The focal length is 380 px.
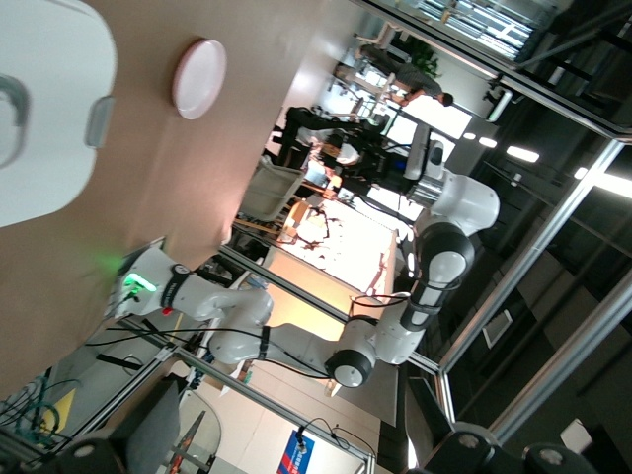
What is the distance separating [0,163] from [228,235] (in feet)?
4.496

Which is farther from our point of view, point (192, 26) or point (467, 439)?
point (192, 26)

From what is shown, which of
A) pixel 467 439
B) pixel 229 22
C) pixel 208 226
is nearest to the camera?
pixel 467 439

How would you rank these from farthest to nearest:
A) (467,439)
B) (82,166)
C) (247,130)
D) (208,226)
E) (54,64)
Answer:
(208,226)
(247,130)
(82,166)
(54,64)
(467,439)

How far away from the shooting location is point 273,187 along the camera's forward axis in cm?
205.0

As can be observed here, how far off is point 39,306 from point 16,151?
51.5cm

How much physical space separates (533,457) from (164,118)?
0.883 meters

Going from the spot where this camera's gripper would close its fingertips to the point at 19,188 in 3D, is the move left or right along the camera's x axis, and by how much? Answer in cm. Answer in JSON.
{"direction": "left", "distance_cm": 29.6}

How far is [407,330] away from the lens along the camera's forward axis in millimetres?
801

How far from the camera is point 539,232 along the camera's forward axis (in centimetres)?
139.7

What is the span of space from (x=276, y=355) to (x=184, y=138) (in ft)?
1.959

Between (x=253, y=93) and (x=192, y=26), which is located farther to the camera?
(x=253, y=93)

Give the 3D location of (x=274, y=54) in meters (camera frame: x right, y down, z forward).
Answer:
(-0.142, -0.588, 1.200)

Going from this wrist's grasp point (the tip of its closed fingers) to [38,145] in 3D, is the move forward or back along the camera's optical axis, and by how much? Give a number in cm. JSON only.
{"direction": "forward", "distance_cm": 21.8}

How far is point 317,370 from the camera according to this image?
0.961 m

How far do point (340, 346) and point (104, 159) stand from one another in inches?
25.56

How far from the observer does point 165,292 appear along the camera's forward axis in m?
1.000

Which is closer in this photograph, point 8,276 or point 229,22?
point 8,276

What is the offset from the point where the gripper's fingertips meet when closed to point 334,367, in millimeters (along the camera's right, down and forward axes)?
(46, 237, 738)

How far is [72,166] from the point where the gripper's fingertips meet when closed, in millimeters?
414

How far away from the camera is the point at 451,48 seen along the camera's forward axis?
1.279 meters

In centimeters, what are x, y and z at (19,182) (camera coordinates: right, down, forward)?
(-30.4, -6.0, 38.4)

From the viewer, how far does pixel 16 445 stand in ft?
3.742

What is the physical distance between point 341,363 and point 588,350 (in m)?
0.620

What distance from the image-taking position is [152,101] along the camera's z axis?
2.480 feet

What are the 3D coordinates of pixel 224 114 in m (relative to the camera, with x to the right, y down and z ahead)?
(-0.269, -0.362, 1.086)

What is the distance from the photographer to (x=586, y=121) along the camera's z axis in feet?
3.986
